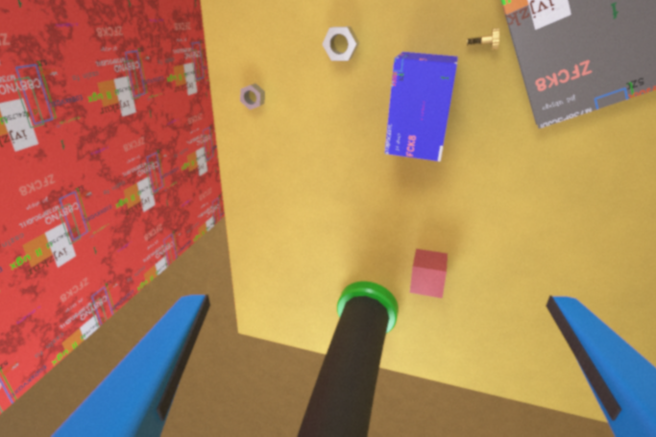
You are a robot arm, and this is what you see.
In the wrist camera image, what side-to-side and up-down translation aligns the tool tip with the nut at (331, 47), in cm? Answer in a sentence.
For a straight-on approach to the nut at (331, 47), shift the end effector 2.6 centimeters to the left and 0.8 centimeters up.
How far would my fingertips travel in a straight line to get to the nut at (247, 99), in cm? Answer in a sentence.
The straight-line distance between the gripper tips and the nut at (247, 99) is 41.7 centimeters.
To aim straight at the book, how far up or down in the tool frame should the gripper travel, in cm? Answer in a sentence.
Relative to where the jaws point in the wrist view, the book is 2.7 centimeters up.
